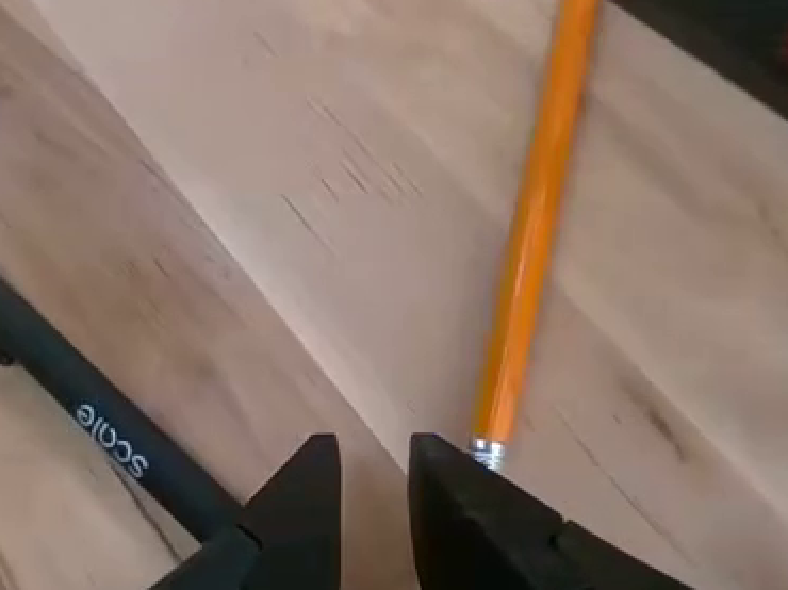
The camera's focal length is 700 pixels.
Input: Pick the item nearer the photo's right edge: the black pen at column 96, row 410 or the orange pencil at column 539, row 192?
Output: the orange pencil
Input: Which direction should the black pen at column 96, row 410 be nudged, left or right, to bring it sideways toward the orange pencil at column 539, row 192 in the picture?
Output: right
